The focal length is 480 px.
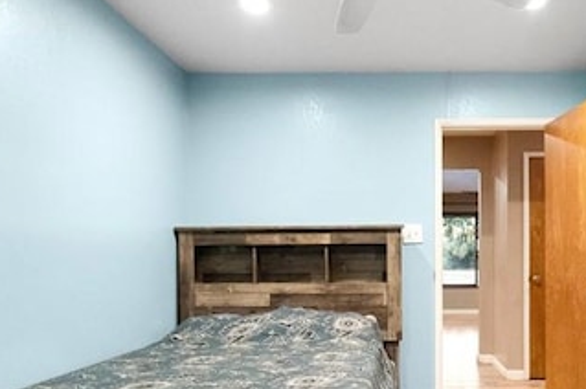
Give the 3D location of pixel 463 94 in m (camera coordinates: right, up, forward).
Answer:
(1.18, 0.68, 3.23)

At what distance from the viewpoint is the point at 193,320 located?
2989 mm

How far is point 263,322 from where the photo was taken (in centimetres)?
277

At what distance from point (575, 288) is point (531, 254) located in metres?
1.62

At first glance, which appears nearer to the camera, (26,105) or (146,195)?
(26,105)

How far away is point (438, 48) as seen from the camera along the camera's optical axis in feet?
9.47

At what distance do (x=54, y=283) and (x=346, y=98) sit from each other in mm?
2055

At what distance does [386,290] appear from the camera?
117 inches

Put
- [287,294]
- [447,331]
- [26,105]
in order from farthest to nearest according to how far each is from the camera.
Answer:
[447,331]
[287,294]
[26,105]

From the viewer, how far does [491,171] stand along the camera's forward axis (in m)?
4.76

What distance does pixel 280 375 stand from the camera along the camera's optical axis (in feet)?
6.06

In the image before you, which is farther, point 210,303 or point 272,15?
point 210,303

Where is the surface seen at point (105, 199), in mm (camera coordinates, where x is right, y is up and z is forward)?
(-857, -45, 2568)

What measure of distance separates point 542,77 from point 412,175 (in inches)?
44.1

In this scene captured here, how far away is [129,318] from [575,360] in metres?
2.51

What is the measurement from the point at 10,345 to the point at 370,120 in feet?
7.63

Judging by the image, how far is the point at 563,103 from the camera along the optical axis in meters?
3.11

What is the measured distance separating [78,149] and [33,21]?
1.66 feet

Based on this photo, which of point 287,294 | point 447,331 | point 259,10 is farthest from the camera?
point 447,331

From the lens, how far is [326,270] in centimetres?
311

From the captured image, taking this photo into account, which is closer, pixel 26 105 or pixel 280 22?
pixel 26 105

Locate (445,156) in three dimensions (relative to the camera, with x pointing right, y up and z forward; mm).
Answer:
(1683, 404, 5133)

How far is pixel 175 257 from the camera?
3.28 metres
